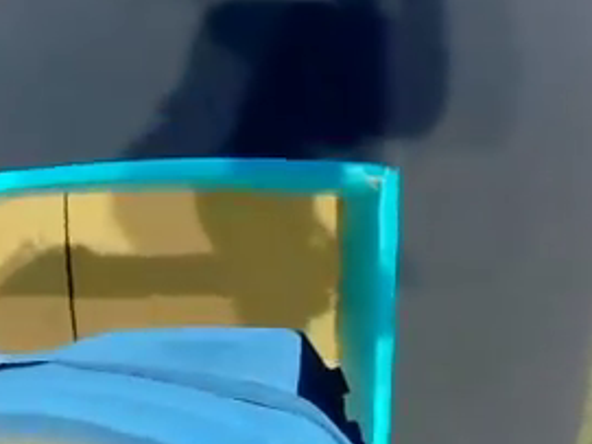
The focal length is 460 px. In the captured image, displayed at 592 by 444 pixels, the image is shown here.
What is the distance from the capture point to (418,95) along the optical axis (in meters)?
0.331

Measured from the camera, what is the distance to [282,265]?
33.4 cm

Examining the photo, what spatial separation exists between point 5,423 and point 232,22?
0.312 meters

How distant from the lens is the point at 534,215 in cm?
33.7

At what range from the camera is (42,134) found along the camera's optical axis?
0.329m

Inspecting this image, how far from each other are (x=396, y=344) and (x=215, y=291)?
0.145 m

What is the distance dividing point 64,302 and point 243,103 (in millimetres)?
204

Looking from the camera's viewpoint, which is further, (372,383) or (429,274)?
(429,274)

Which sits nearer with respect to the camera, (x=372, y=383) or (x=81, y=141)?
(x=372, y=383)

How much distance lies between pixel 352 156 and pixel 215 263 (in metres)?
0.125

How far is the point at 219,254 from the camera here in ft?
1.091

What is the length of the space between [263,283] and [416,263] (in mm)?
115

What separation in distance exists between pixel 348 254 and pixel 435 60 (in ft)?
0.549

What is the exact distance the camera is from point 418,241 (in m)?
0.338

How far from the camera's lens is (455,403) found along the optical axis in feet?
1.137

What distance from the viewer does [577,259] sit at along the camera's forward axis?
1.117ft

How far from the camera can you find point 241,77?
32.9 centimetres

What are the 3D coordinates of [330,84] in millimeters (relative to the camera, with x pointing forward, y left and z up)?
(330, -22, 102)

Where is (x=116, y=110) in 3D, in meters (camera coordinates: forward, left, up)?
(0.328, 0.138, 0.088)

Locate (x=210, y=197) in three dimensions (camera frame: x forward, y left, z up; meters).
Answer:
(0.330, 0.062, 0.018)
